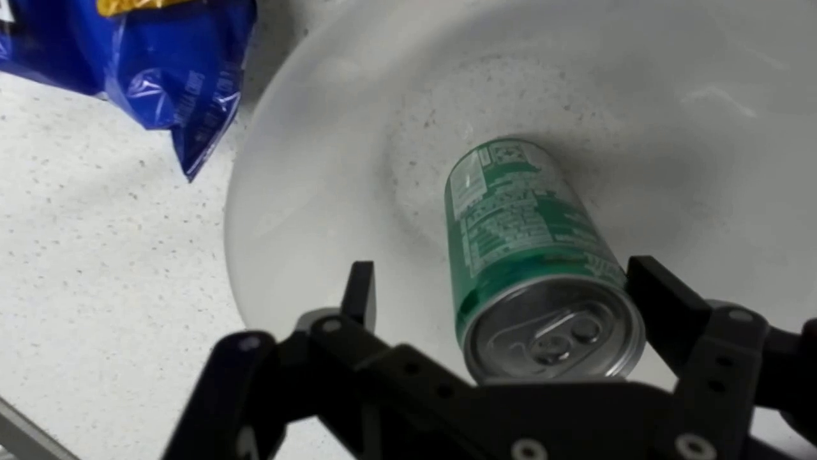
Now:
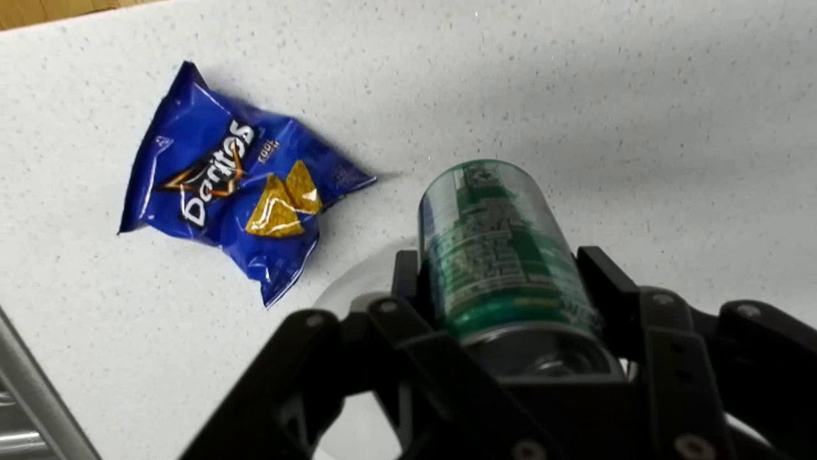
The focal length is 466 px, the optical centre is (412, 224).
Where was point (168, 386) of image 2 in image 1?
[130, 358]
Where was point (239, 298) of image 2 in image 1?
[179, 197]
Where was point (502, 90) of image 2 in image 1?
out of view
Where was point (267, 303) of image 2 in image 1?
[188, 168]
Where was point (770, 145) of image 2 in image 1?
out of view
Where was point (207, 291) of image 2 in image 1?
[124, 193]
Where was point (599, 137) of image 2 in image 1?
out of view
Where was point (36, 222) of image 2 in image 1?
out of view
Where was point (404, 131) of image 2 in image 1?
out of view
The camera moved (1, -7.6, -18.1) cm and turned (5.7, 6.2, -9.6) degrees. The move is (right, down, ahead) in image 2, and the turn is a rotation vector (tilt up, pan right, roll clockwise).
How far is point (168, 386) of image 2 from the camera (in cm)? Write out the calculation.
Same point in image 1: (130, 358)
Lens distortion: small
Corrected for the turn = (130, 358) rotated by (-5.7, -6.2, 9.6) degrees = (20, 363)
Shift in x = 20 - 168 = -148 px
Pixels from centre = 20 - 412 = -392 px
Depth = (focal length * move right - pixels from centre * move ahead) / shift = (466 * 1 - (-392) * (-18.1)) / (-148) = (466 - 7095.2) / (-148) = -6629.2 / (-148) = 44.8 cm
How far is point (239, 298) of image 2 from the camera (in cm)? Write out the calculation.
Same point in image 1: (179, 197)
Lens distortion: small
Corrected for the turn = (179, 197) rotated by (-5.7, -6.2, 9.6) degrees = (118, 198)
Shift in x = 118 - 239 = -121 px
Pixels from centre = 118 - 412 = -294 px
Depth = (focal length * move right - pixels from centre * move ahead) / shift = (466 * 1 - (-294) * (-18.1)) / (-121) = (466 - 5321.4) / (-121) = -4855.4 / (-121) = 40.1 cm
